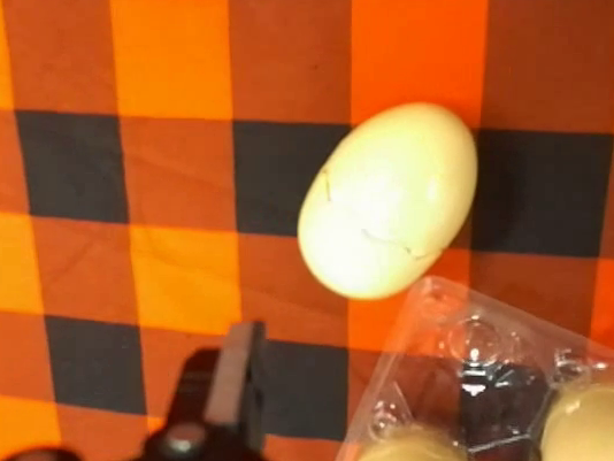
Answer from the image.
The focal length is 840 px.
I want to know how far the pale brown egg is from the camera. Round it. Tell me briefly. Along the camera's viewing axis, the pale brown egg is 9 inches out.
